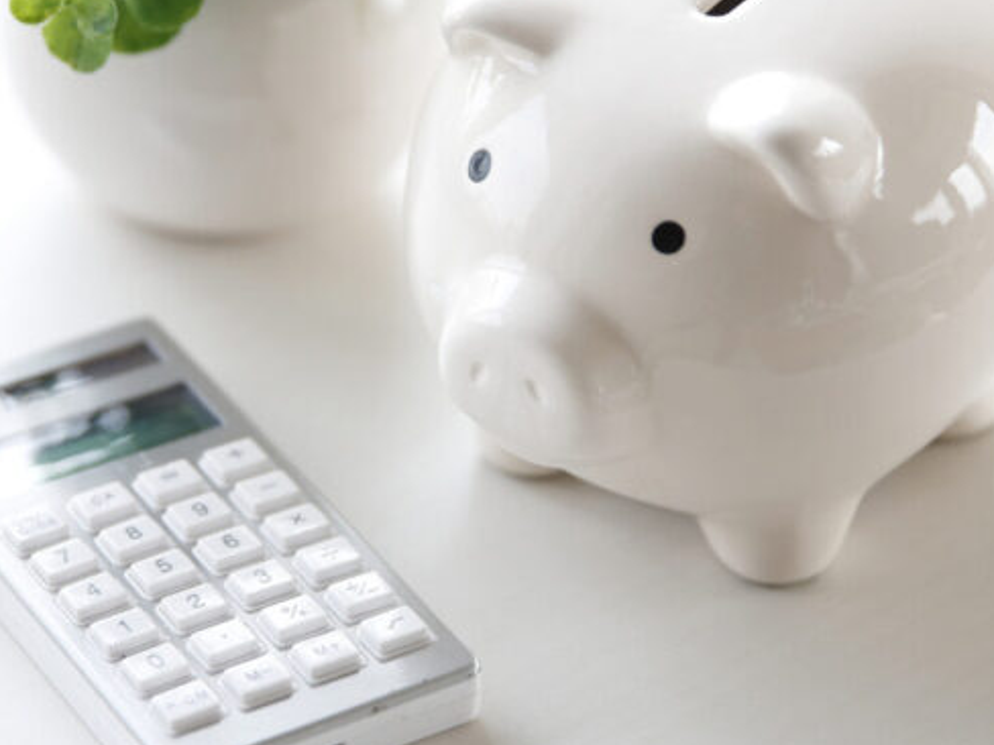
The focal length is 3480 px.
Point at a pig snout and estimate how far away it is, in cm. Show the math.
Location: (542, 369)
Opposite edges: (459, 300), (634, 446)
Span in the image = sqrt((634 - 459)^2 + (446 - 300)^2) = 228 px
Physical span ≈ 4.1 cm
Depth = focal length * physical span / span in the image = 3480 * 4.1 / 228 = 62.6 cm
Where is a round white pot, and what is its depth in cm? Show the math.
Location: (253, 86)
Opposite edges: (62, 159), (440, 5)
Span in the image = sqrt((440 - 62)^2 + (159 - 5)^2) = 408 px
Physical span ≈ 8.4 cm
Depth = focal length * physical span / span in the image = 3480 * 8.4 / 408 = 71.6 cm
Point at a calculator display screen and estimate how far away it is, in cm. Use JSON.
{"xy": [82, 442], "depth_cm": 67.8}
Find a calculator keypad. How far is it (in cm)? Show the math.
Location: (216, 589)
Opposite edges: (1, 532), (432, 638)
Span in the image = sqrt((432 - 1)^2 + (638 - 532)^2) = 444 px
Physical span ≈ 8.1 cm
Depth = focal length * physical span / span in the image = 3480 * 8.1 / 444 = 63.5 cm
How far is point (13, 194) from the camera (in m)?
0.772
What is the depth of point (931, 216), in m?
0.614
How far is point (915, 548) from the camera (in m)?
0.673
